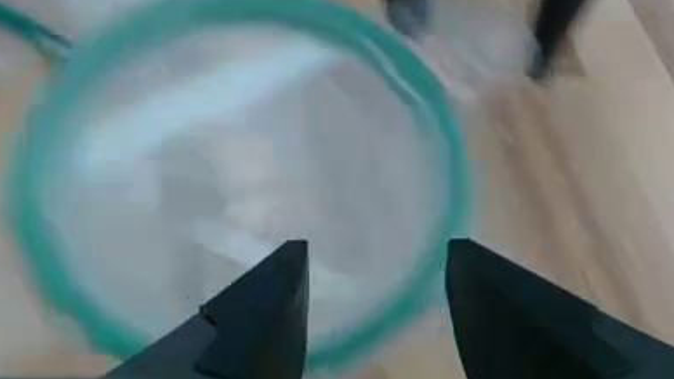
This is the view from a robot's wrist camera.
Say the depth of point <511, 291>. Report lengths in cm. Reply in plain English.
The z-distance from the camera to point <511, 291> is 8.2cm.
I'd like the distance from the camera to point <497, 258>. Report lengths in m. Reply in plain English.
Looking through the camera, point <497, 258> is about 0.097m away.
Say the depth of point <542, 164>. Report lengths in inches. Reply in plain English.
Point <542, 164> appears at a camera distance of 10.3in.
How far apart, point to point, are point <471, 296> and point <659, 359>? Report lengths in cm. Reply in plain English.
Point <471, 296> and point <659, 359> sit about 3.3cm from each other.
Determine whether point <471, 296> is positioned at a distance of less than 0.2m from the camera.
Yes
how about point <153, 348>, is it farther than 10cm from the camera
No
